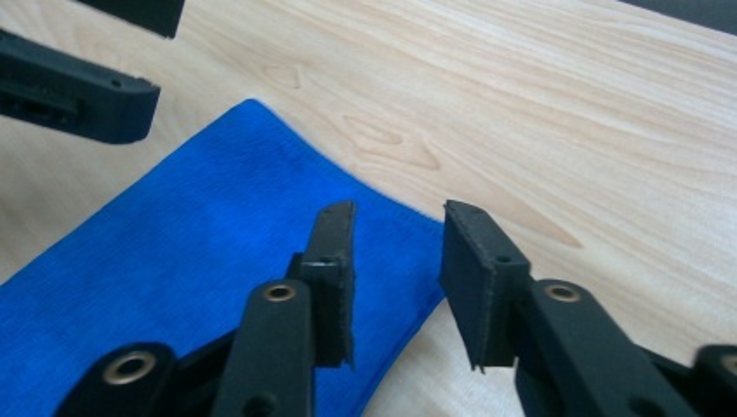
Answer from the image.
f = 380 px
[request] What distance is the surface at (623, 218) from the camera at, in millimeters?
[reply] The surface at (623, 218) sits about 168 mm away.
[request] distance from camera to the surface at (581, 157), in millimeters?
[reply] Depth: 187 mm.
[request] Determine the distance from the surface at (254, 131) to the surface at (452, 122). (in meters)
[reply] approx 0.104 m
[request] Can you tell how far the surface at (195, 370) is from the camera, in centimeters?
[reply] The camera is 6.2 cm from the surface at (195, 370).
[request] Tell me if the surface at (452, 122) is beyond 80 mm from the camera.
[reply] Yes
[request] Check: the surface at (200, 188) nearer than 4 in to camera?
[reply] No
